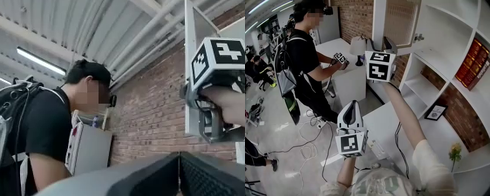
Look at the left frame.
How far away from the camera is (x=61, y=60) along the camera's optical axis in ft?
10.462

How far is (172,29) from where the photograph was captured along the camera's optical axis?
4.299ft

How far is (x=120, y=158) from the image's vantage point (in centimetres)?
195.4

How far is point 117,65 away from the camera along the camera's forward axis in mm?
2275

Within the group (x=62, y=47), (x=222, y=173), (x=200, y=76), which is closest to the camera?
(x=222, y=173)

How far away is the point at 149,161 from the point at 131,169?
0.019 m

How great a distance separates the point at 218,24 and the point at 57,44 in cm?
311.2

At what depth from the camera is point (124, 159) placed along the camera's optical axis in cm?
179.4

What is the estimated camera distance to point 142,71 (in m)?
2.220

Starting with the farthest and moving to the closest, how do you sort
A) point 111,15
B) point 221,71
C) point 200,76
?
point 111,15 → point 200,76 → point 221,71

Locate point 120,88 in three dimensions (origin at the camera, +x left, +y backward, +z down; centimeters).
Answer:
(6.3, -305.4, -21.2)

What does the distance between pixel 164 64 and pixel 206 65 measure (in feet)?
5.238

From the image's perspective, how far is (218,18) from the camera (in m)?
0.947

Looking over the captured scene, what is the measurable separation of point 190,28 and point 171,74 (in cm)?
106.3

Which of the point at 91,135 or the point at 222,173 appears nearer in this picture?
the point at 222,173

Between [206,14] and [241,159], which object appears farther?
[206,14]

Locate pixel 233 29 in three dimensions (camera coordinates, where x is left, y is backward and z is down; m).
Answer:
(-0.591, -0.498, -0.401)

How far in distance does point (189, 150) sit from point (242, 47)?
0.954 m

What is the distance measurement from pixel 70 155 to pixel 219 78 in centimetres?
243.0

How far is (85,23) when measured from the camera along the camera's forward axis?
7.114 feet

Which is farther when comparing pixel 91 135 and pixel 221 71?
pixel 91 135

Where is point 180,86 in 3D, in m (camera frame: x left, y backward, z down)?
(-0.558, -1.192, -0.108)

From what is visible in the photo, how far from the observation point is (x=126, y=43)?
2.341 meters
